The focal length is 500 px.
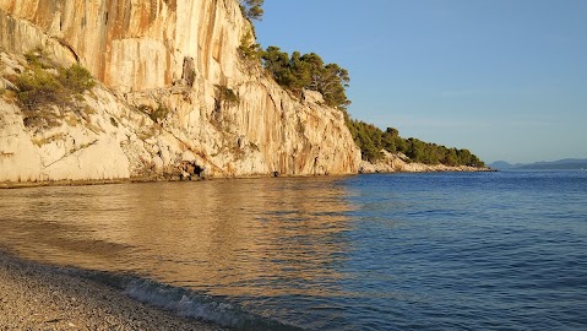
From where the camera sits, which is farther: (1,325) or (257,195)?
(257,195)

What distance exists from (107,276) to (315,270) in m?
5.22

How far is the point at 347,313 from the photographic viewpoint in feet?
30.4

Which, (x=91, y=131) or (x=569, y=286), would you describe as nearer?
(x=569, y=286)

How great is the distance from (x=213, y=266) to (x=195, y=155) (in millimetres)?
57054

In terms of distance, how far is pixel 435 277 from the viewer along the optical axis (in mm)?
12573

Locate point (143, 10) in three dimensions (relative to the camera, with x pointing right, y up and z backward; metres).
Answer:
(-19.05, 19.73, -62.25)

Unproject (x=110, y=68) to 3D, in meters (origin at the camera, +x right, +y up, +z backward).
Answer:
(-22.86, 12.20, -60.76)

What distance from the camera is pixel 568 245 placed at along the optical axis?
17724 millimetres

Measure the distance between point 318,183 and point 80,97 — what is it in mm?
31725

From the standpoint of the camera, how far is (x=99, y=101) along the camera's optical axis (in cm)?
5293

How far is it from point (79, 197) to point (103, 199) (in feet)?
5.69

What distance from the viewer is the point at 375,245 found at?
1735 cm

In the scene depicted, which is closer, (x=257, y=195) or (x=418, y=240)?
(x=418, y=240)

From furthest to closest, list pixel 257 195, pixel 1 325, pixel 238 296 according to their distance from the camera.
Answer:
1. pixel 257 195
2. pixel 238 296
3. pixel 1 325

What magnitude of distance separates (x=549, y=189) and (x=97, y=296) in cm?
6140

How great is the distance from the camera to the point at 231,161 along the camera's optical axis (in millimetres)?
76576

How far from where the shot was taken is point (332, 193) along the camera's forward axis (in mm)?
47086

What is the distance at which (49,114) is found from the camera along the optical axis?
44253 mm

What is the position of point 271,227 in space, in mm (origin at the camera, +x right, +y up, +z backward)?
(-965, -2674, -21309)

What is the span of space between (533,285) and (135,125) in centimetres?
5235

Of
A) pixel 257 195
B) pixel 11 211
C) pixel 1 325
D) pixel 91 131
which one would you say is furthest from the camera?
pixel 91 131

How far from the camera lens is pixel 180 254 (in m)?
14.4
